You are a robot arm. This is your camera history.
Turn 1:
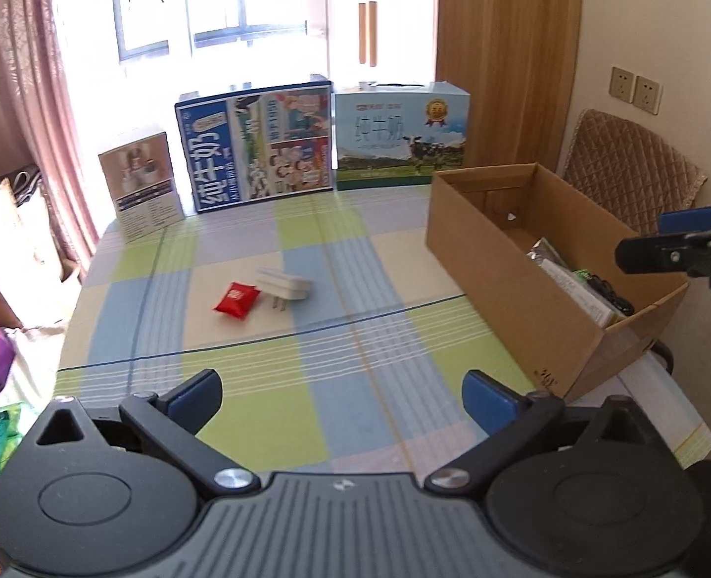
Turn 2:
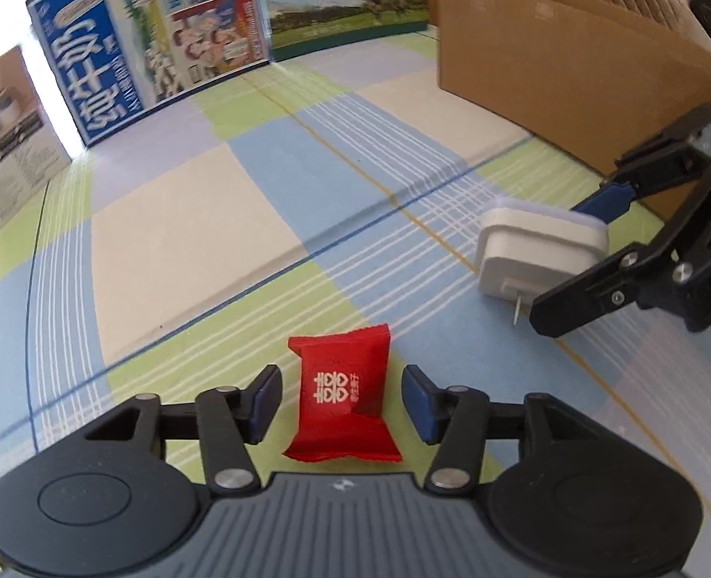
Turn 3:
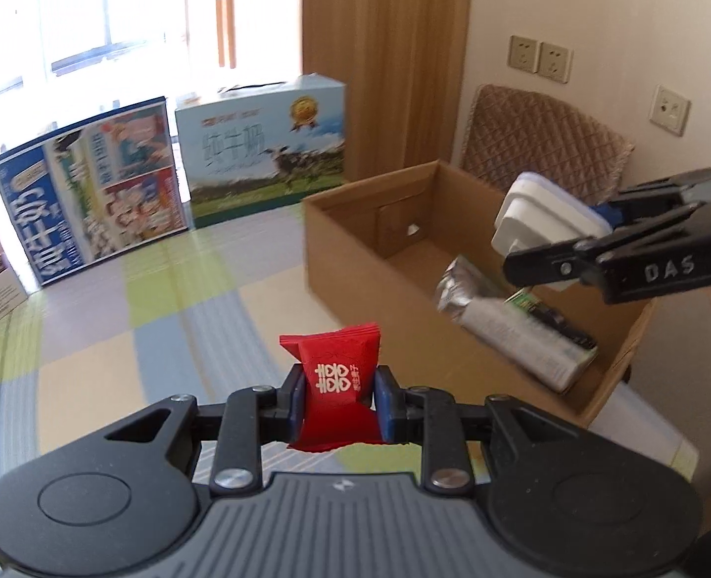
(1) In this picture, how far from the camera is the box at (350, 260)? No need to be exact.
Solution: 13 in
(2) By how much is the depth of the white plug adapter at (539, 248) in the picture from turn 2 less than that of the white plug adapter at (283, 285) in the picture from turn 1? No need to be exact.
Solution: 12 in
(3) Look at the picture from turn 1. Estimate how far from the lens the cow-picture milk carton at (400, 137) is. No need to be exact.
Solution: 27 in
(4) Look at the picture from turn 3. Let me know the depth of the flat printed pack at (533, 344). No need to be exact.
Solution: 11 in
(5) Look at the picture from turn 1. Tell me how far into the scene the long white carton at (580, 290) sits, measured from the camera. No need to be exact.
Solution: 15 in
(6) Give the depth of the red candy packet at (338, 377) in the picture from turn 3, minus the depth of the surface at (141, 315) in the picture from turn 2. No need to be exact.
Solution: -2 in
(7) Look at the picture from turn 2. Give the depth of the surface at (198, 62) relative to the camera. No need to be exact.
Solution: 15 in
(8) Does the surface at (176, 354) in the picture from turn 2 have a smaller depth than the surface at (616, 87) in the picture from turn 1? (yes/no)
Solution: Yes
